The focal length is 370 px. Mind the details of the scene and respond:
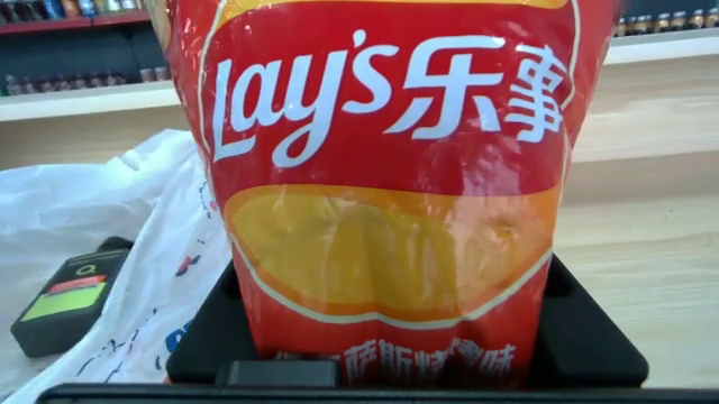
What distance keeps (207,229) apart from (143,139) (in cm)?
26.7

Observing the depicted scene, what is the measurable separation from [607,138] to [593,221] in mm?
182

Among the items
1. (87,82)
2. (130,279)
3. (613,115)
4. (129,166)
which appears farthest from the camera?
(87,82)

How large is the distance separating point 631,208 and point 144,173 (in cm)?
53.5

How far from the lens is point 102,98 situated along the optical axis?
0.42 m

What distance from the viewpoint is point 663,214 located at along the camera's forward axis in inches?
15.12

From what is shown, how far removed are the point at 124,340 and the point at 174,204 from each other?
11.5 cm

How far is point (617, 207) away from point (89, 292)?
530 millimetres

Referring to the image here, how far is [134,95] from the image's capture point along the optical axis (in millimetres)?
418

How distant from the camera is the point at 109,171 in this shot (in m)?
0.39

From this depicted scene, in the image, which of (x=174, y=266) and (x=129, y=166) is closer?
(x=174, y=266)

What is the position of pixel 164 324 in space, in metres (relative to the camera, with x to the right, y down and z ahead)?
(-0.131, 0.082, 0.247)

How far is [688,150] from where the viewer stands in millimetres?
506

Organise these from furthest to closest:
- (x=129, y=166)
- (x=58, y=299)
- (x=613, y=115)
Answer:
(x=613, y=115)
(x=129, y=166)
(x=58, y=299)

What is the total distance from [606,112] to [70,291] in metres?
0.63

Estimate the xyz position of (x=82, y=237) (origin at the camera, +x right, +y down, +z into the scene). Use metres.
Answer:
(-0.286, 0.035, 0.376)

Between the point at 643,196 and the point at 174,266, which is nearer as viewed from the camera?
the point at 174,266

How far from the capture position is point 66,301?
29.7 centimetres

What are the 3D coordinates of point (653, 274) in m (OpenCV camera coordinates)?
(0.250, 0.060, 0.310)

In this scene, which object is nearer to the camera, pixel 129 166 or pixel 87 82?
pixel 129 166

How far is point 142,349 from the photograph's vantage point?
0.757 ft

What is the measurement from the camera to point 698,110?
0.48 meters

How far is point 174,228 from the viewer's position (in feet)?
0.96
